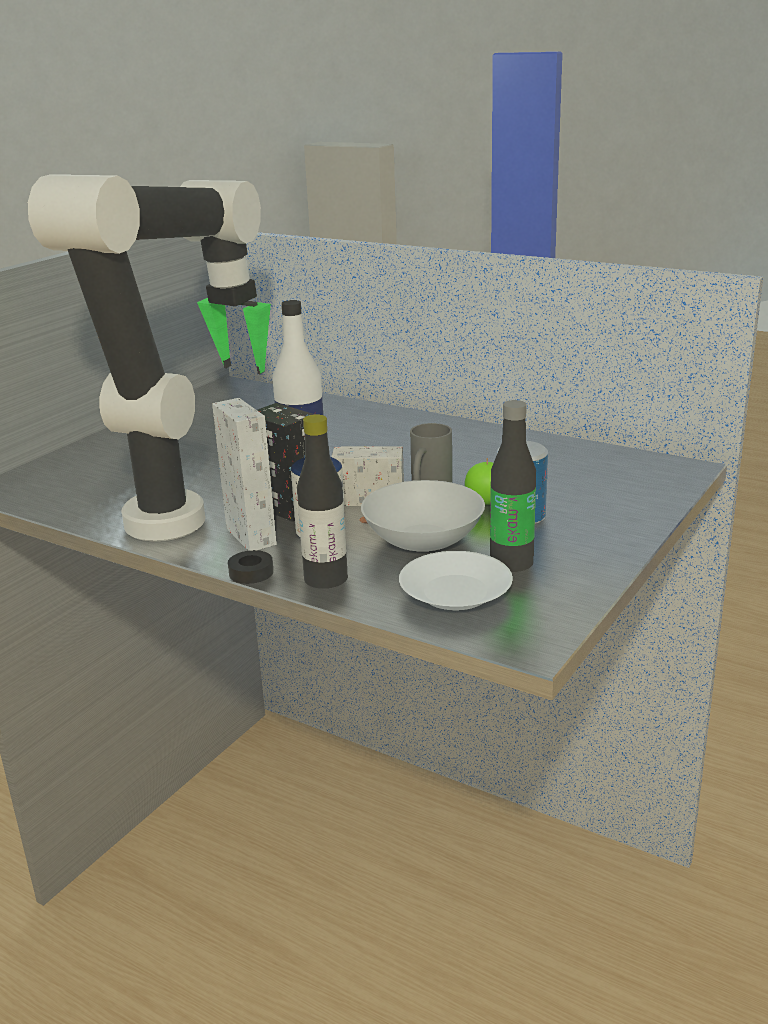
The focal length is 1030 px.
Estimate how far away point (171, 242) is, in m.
2.02
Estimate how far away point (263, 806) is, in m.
2.33
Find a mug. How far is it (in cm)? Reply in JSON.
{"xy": [431, 452], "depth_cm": 158.2}
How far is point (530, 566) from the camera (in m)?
1.42
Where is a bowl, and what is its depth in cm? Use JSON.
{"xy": [423, 513], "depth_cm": 155.5}
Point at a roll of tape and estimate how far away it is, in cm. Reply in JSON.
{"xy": [250, 566], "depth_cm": 141.0}
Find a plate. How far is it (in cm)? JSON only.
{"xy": [455, 579], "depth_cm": 138.7}
